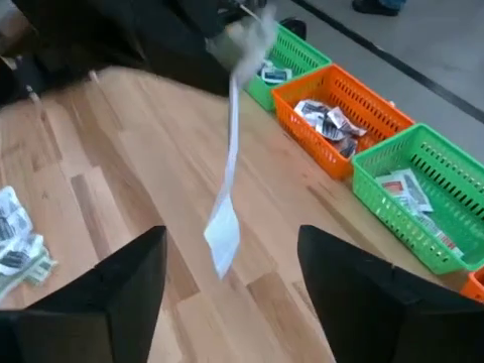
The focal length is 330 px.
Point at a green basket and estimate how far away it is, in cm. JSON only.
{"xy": [477, 202], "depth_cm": 35.6}
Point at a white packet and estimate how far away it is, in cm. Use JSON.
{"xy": [4, 228], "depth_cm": 40.4}
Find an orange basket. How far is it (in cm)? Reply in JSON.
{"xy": [329, 86], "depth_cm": 48.0}
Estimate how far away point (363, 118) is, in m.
0.448
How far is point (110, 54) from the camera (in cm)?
13.1
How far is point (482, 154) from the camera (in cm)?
144.4
